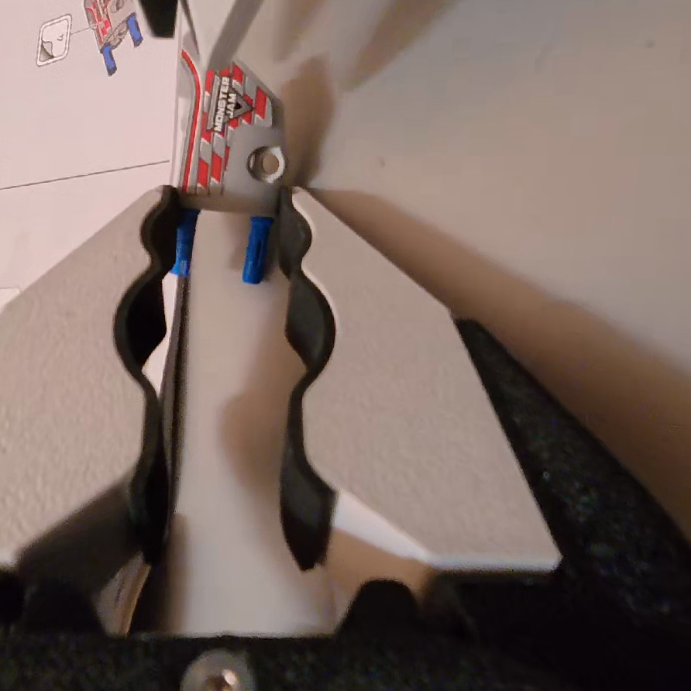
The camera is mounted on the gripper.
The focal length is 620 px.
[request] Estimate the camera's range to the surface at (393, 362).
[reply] Somewhere near 9.2 centimeters.
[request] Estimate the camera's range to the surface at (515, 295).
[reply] Somewhere near 13.3 centimeters.
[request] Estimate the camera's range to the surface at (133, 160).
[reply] Somewhere near 17.0 centimeters.
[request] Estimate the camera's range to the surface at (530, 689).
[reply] Somewhere near 5.8 centimeters.
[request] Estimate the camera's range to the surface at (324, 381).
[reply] Somewhere near 8.7 centimeters.
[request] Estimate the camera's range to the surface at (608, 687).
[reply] Somewhere near 6.4 centimeters.
